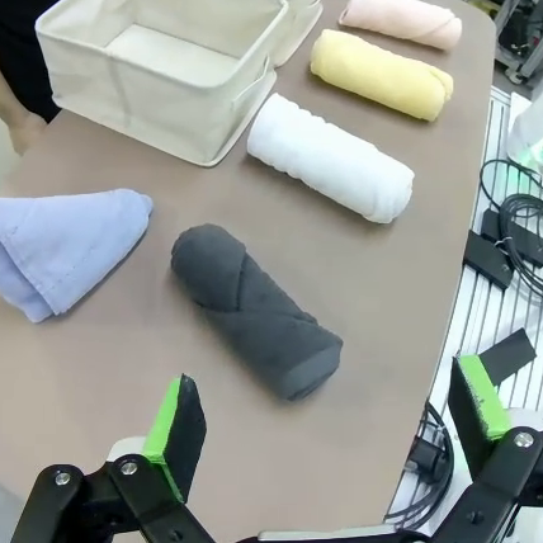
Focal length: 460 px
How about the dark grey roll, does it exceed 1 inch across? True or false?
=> True.
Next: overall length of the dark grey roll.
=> 8.2 inches.
